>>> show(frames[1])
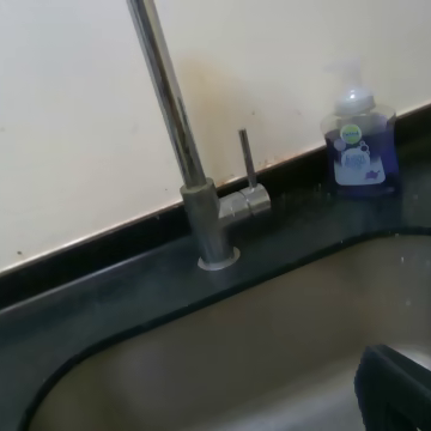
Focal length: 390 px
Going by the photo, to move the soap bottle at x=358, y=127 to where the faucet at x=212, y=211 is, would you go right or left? Left.
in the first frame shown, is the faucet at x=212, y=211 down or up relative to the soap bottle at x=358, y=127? Down.
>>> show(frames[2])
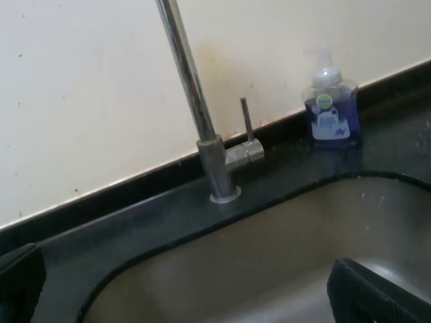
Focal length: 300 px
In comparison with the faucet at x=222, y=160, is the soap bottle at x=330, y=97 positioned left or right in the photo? Right.
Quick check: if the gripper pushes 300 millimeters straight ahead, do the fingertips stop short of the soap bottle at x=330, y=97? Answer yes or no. Yes.
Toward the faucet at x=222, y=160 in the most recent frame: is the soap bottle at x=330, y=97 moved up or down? Down.
